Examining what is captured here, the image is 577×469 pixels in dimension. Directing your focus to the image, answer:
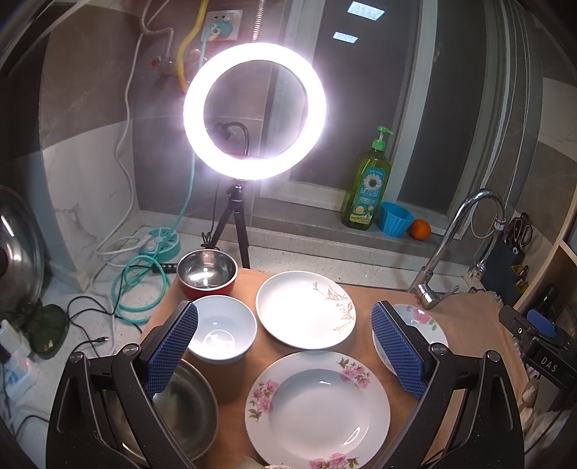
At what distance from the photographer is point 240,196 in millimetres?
423

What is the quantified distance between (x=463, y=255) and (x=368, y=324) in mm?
514

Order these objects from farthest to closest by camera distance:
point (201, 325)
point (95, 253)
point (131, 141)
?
point (131, 141) → point (95, 253) → point (201, 325)

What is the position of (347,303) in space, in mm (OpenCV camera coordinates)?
(119, 127, 394)

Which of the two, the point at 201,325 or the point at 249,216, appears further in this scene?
the point at 249,216

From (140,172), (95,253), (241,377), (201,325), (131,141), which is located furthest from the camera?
(140,172)

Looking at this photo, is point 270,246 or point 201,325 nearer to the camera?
point 201,325

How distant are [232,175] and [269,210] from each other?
0.724 feet

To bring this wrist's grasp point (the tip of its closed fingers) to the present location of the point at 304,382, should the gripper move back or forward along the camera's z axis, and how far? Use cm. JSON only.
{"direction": "forward", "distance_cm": 13.8}

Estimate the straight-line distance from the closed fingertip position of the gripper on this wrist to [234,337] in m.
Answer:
0.229

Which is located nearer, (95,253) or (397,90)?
(95,253)

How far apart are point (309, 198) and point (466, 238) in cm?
63.6

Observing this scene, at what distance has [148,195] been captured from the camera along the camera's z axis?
0.542 meters

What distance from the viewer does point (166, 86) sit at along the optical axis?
37.6 centimetres

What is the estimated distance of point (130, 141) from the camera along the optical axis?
44.3 centimetres

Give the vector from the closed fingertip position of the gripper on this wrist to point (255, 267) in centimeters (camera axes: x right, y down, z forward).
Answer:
(-6.8, 3.9, 39.5)

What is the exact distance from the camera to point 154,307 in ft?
1.218

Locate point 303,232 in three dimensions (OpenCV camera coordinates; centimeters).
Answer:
(5.0, -1.3, 57.7)

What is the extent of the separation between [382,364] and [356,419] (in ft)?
0.382

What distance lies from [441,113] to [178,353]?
0.800m

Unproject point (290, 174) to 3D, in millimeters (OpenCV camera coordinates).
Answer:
(17, -183, 628)

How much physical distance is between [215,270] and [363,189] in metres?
0.393

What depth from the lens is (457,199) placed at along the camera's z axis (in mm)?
651

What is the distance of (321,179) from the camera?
632 mm

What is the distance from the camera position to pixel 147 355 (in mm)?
64

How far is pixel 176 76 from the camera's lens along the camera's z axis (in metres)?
0.365

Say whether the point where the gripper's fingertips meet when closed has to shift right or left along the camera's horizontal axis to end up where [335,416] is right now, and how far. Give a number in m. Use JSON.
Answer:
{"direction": "right", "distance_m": 0.073}
